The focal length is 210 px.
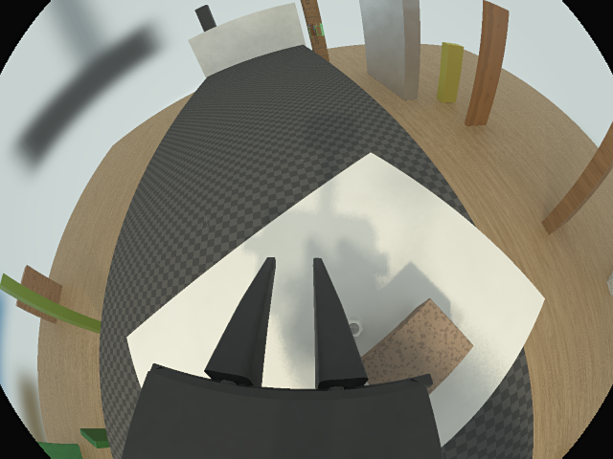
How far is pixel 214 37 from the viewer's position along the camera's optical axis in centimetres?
65.3

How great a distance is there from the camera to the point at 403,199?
0.203 m

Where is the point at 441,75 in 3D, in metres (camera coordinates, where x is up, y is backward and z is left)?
(1.343, -1.249, -1.169)

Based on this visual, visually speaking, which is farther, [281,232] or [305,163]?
[305,163]

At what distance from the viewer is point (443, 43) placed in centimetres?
98.9

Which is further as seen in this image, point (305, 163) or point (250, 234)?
point (305, 163)

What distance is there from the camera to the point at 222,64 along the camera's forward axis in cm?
78.6

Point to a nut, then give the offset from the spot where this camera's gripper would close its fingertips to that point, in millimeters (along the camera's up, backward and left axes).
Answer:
(358,324), offset (-50, -8, -47)

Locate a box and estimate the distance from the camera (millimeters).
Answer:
(418, 348), 104 millimeters

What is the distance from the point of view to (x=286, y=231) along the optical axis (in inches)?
8.31

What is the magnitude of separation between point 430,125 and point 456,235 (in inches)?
61.25

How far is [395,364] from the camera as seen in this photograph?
10.2cm

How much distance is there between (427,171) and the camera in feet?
0.707

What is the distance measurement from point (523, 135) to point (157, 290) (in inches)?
97.68

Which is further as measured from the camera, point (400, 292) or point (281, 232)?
point (281, 232)

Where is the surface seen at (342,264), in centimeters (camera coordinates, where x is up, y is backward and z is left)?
(-3.0, -18.2, -3.1)

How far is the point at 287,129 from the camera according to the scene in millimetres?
314

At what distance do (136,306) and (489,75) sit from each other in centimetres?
201.1

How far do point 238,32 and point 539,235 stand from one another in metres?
1.892
